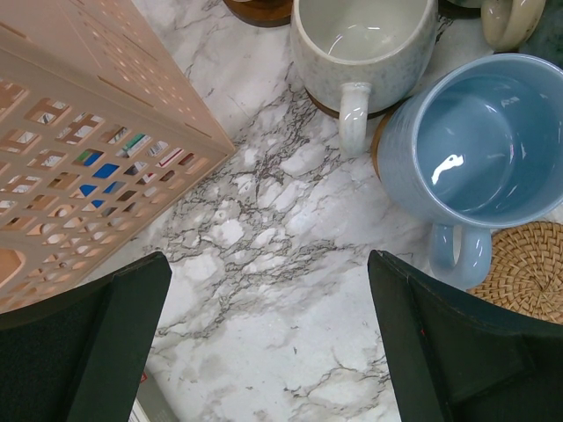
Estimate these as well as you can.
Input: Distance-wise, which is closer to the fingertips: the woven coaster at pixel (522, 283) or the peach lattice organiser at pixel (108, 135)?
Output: peach lattice organiser
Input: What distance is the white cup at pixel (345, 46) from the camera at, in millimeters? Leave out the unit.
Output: 272
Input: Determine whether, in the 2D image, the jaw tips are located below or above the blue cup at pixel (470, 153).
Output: Below
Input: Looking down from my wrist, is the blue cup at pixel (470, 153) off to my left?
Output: No
